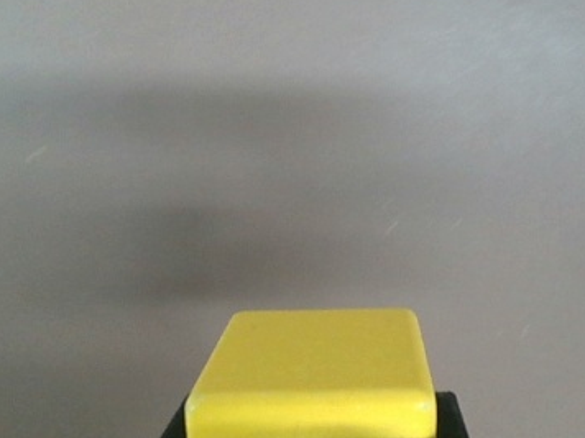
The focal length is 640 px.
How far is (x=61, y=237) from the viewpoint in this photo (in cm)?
40.1

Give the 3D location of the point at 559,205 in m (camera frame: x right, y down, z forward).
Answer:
(0.156, -0.007, 0.356)

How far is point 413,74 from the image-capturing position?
1.161 ft

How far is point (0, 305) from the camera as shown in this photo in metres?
0.415

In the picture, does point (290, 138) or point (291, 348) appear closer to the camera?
point (291, 348)

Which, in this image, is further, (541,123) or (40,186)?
(40,186)

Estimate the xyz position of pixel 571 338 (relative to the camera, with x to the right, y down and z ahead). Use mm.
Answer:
(168, 73, 370)

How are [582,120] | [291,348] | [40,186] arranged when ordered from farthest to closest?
1. [40,186]
2. [582,120]
3. [291,348]

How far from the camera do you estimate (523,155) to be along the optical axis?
354 mm

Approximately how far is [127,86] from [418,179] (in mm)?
178

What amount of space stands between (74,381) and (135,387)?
0.127ft

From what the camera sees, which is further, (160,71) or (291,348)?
(160,71)

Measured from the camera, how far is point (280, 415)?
0.427ft

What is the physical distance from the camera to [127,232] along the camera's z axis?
395mm

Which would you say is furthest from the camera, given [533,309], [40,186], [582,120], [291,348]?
[40,186]

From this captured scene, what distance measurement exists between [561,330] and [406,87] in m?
0.172

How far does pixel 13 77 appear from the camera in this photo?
387mm

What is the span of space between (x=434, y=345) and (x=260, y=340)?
244mm

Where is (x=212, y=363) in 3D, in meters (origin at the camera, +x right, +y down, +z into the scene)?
(-0.018, 0.033, 0.151)

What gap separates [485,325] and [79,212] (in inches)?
9.96

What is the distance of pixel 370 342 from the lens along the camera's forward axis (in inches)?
6.01

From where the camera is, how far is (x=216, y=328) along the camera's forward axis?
399 millimetres

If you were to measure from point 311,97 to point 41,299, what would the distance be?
20.8 cm
